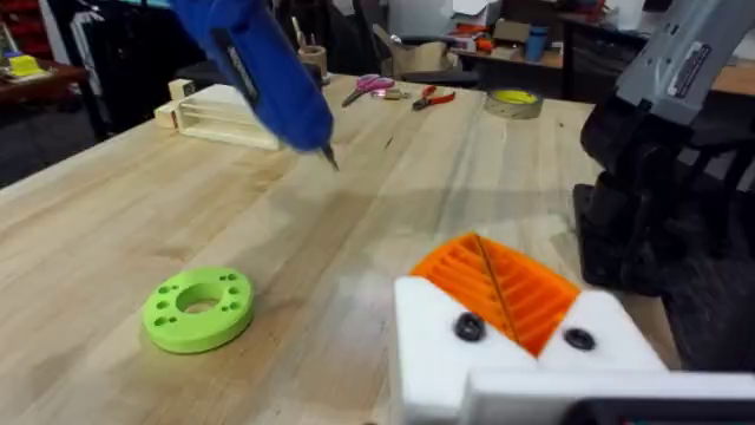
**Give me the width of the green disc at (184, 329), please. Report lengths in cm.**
Roughly 8.7cm.

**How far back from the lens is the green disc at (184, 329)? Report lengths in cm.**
Roughly 33.5cm.

